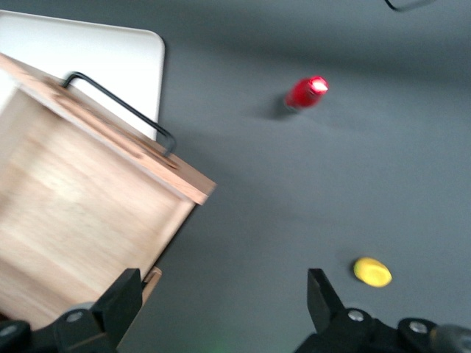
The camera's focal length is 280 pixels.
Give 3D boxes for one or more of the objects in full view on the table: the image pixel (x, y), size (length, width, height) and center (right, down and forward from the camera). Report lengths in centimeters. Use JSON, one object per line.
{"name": "red bottle", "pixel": [306, 93], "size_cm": [4.2, 4.0, 18.3], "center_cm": [12.4, -15.1, 53.8]}

